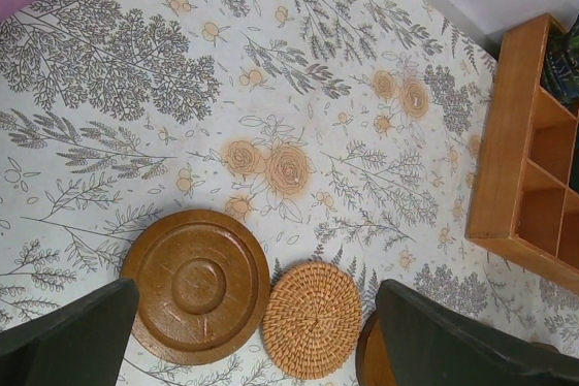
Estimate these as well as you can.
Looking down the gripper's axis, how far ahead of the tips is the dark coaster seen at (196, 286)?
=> Along the tool axis, the dark coaster seen at (196, 286) sits beyond the tool tip by 7 centimetres.
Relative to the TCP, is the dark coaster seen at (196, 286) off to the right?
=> Nope
